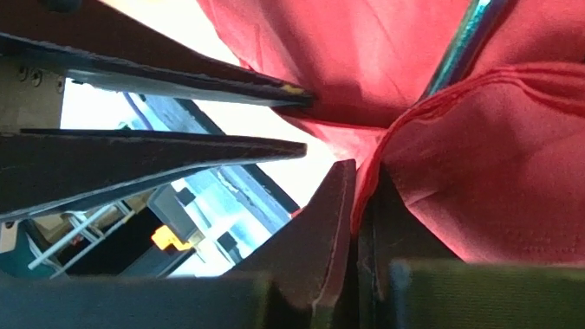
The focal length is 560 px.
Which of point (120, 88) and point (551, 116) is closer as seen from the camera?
point (551, 116)

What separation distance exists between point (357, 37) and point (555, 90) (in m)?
0.057

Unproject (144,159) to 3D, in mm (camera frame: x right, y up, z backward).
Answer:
(-36, 2, -143)

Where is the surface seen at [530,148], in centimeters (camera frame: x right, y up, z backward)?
(4.4, 0.3, -10.0)

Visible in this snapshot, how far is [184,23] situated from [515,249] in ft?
0.645

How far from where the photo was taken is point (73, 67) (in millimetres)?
140

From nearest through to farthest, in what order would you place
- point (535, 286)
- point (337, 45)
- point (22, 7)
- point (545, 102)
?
point (535, 286), point (545, 102), point (22, 7), point (337, 45)

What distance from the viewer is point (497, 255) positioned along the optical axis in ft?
0.390

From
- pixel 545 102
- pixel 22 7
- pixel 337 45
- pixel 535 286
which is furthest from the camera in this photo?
pixel 337 45

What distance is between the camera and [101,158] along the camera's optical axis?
5.37 inches

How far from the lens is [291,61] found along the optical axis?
168 millimetres

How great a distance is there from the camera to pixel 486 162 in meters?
0.112

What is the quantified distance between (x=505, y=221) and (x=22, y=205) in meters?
0.101

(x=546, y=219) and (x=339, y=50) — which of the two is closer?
(x=546, y=219)

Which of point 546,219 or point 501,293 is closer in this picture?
point 501,293

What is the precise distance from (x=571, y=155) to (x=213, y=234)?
947 mm

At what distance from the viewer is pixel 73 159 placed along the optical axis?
0.432ft

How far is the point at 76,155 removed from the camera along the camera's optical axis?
0.434 feet

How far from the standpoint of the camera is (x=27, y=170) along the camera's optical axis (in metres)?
0.125

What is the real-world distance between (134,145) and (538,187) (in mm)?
93

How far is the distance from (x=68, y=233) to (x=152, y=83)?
4.674m

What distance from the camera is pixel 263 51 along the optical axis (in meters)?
0.178

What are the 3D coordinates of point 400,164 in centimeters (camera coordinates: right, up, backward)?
(2.5, 0.0, -12.9)
